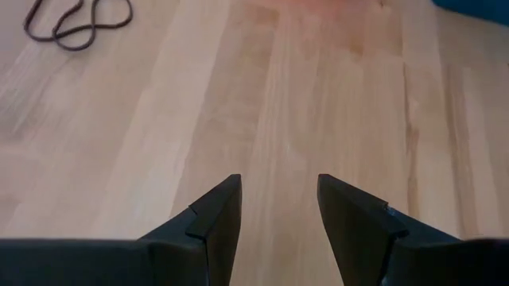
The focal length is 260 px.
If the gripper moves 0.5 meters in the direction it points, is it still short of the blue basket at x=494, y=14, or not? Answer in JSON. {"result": false}
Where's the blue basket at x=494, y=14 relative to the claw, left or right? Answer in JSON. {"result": "right"}
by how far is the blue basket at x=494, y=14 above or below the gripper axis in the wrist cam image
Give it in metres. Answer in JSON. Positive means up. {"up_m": 0.099}
